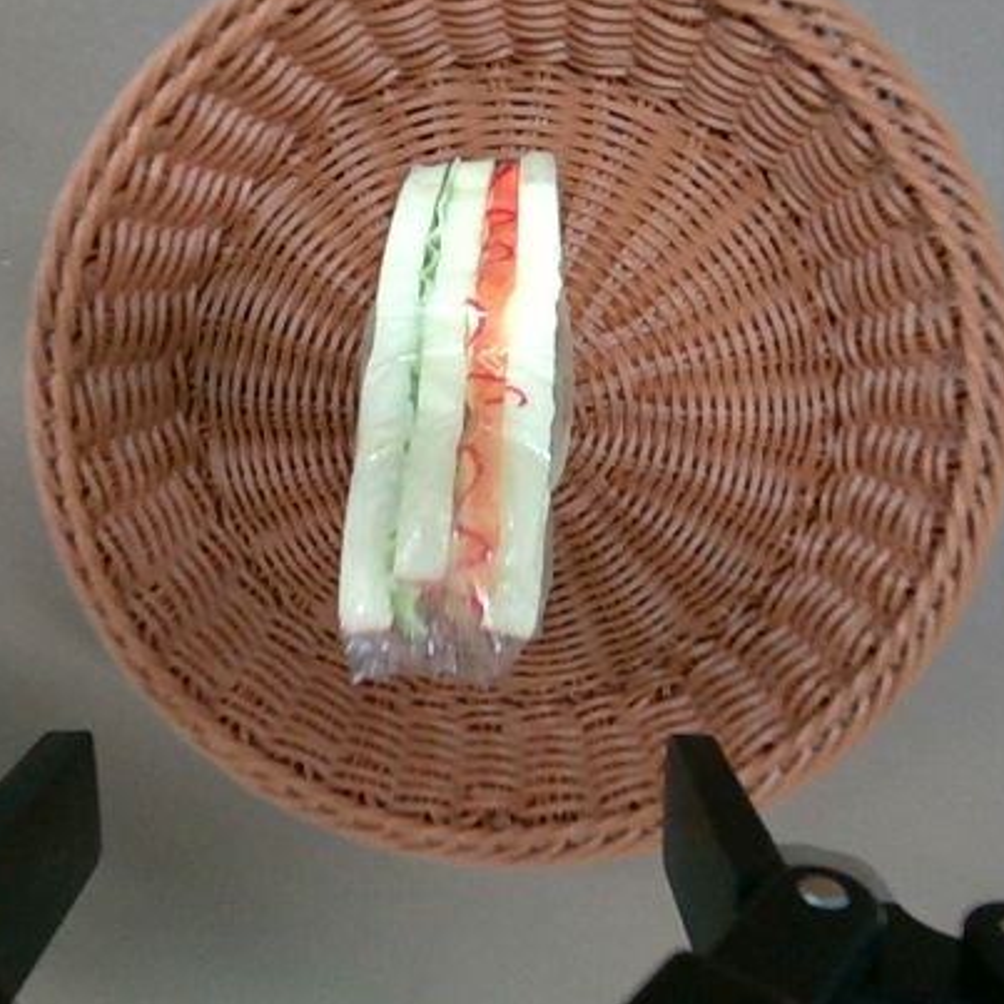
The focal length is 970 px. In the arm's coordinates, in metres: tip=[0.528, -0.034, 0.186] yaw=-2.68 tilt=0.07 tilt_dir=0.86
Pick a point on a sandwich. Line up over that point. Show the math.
Sandwich: at (459, 422)
Going straight down, the gripper lands at: (422, 616)
Offset right in the picture ≈ 0.008 m
Offset up in the picture ≈ 0.040 m
Picture right, in the arm's axes = (cos(yaw), sin(yaw)) = (cos(-2.68), sin(-2.68)) = (-0.895, -0.445)
Picture up, in the arm's axes = (-sin(yaw), cos(yaw)) = (0.445, -0.895)
Move = offset right × picture right + offset up × picture up = 0.008 × (-0.895, -0.445) + 0.040 × (0.445, -0.895) = (0.011, -0.039) m
Goal = tip + move = (0.528, -0.034) + (0.011, -0.039) = (0.539, -0.073) m
Length of the move = √(0.011² + (-0.039)²) = 0.041 m
Already lined up (within 0.02 m)? 0.041 ≥ 0.02, so no
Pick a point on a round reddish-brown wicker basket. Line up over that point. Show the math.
Round reddish-brown wicker basket: at (781, 402)
Going straight down, the gripper lands at: (422, 616)
Offset right in the picture ≈ 0.109 m
Offset up in the picture ≈ 0.032 m
Picture right, in the arm's axes = (cos(yaw), sin(yaw)) = (cos(-2.68), sin(-2.68)) = (-0.895, -0.445)
Picture up, in the arm's axes = (-sin(yaw), cos(yaw)) = (0.445, -0.895)
Move = offset right × picture right + offset up × picture up = 0.109 × (-0.895, -0.445) + 0.032 × (0.445, -0.895) = (-0.083, -0.077) m
Goal = tip + move = (0.528, -0.034) + (-0.083, -0.077) = (0.445, -0.111) m
Length of the move = √((-0.083)² + (-0.077)²) = 0.113 m
Already lined up (within 0.02 m)? 0.113 ≥ 0.02, so no
